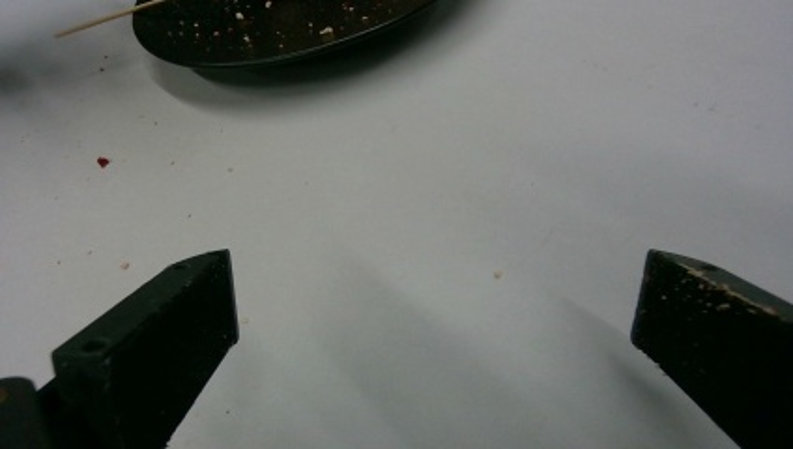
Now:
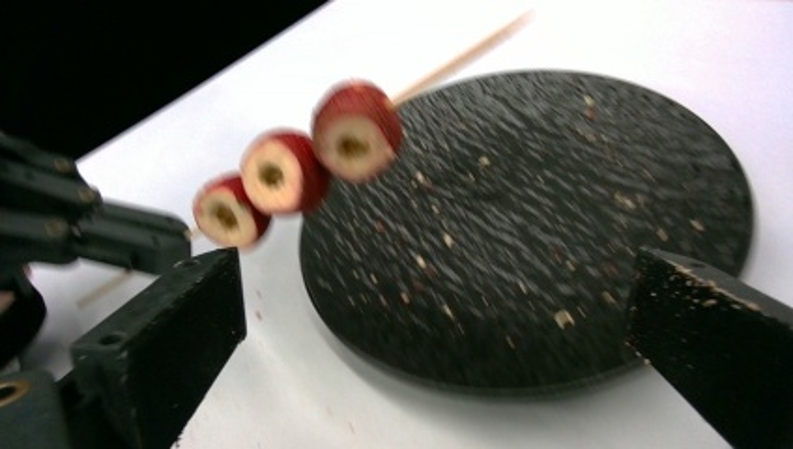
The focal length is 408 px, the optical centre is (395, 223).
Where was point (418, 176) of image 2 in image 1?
out of view
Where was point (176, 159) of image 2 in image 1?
out of view
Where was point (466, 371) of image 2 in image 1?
[234, 54]
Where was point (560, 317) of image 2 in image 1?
[322, 27]
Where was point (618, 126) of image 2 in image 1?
out of view
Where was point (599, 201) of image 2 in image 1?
out of view
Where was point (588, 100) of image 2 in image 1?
out of view
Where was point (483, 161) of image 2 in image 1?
out of view
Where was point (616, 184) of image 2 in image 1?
out of view
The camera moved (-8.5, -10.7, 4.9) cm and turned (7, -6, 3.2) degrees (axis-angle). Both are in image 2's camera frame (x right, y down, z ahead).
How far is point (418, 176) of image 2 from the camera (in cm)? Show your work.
Match in image 1: out of view, so can't triangulate
Estimated depth ≈ 24.3 cm
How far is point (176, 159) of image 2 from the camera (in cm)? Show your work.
Match in image 1: out of view, so can't triangulate
Estimated depth ≈ 36.7 cm
